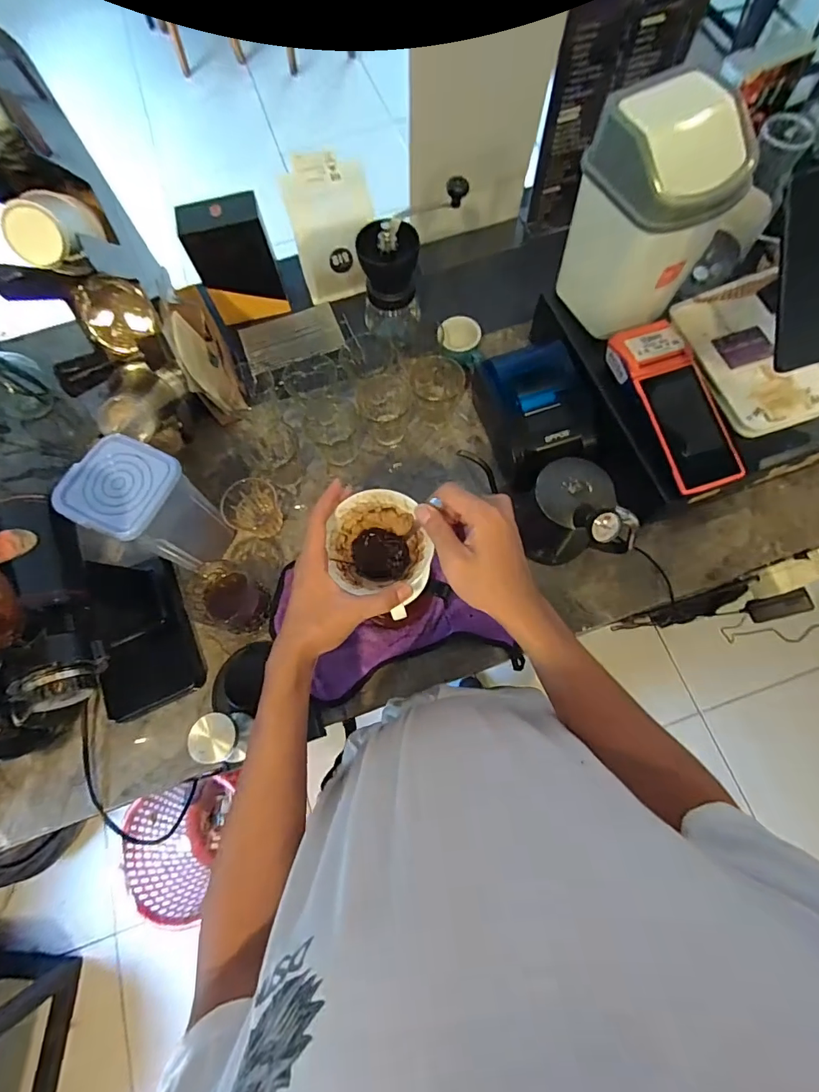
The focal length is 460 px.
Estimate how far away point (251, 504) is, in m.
0.620
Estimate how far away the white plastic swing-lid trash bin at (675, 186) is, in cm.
53.1
